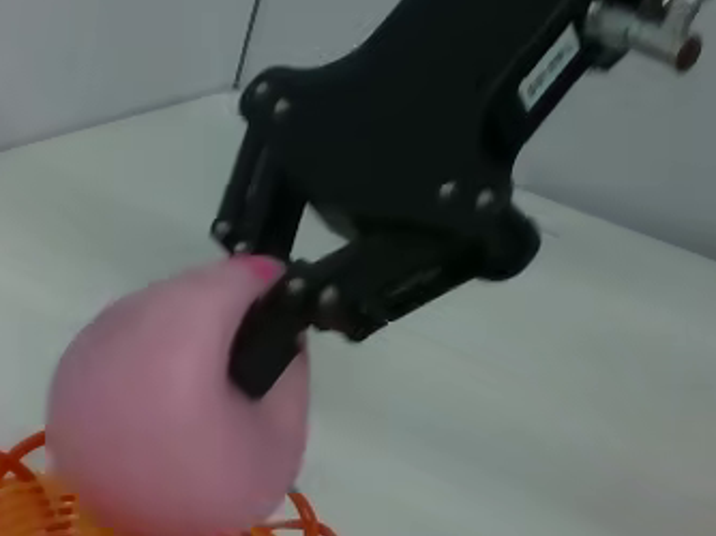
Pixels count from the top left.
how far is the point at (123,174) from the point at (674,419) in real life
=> about 30.6 cm
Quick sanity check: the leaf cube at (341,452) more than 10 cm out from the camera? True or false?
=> I don't see the leaf cube anywhere in the frame.
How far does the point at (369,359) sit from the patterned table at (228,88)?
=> I don't see any patterned table in this image.
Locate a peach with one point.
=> (176,419)
